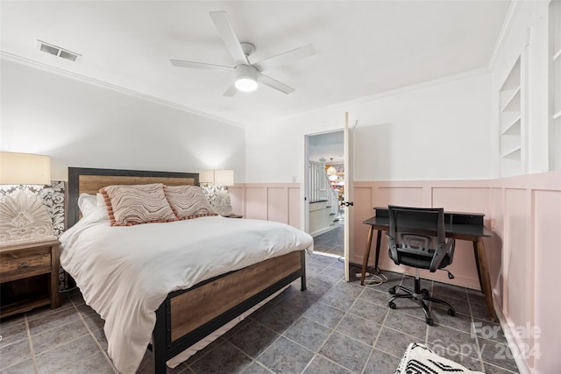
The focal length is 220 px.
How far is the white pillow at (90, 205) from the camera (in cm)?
258.6
